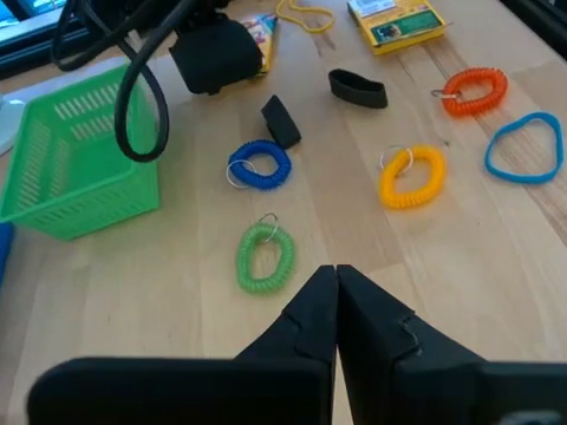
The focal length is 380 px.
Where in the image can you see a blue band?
(525, 144)

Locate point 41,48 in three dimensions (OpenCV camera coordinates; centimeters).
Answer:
(-33.5, -22.7, 54.0)

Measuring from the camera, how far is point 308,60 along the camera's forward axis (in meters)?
0.398

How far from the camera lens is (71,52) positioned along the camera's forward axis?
0.541 meters

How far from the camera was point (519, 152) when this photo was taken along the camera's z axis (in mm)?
269

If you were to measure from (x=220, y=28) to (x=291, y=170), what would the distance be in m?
0.126

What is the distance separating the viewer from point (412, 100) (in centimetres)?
32.7

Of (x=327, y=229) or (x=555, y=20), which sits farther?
(x=555, y=20)

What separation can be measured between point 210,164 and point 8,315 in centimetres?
20.0

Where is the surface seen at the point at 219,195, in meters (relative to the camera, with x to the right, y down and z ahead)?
(-0.053, -0.014, 0.322)

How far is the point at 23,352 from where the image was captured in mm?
283

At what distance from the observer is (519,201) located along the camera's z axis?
248mm

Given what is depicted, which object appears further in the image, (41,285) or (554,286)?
(41,285)

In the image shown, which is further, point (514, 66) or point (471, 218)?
point (514, 66)

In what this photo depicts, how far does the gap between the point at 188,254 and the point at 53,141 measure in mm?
209

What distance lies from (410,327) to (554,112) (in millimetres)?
298

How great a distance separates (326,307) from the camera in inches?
3.03

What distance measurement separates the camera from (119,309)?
28.2 cm
